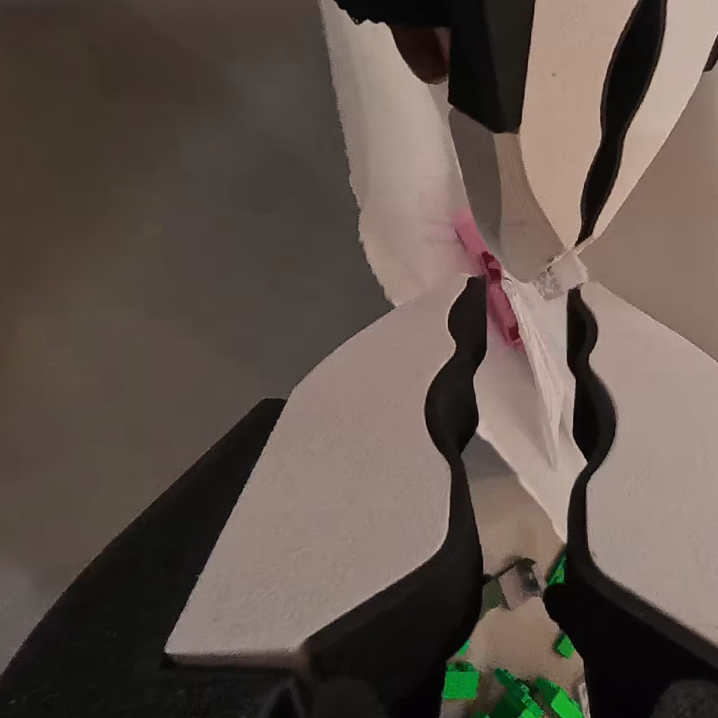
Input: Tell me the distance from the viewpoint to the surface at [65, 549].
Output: Somewhere near 24.0cm.
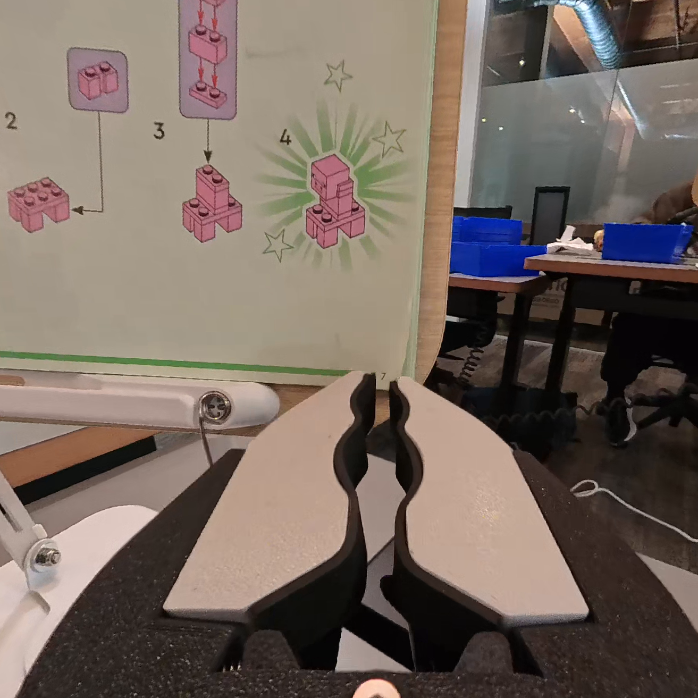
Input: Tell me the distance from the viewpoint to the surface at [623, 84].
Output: Somewhere near 290.7cm.
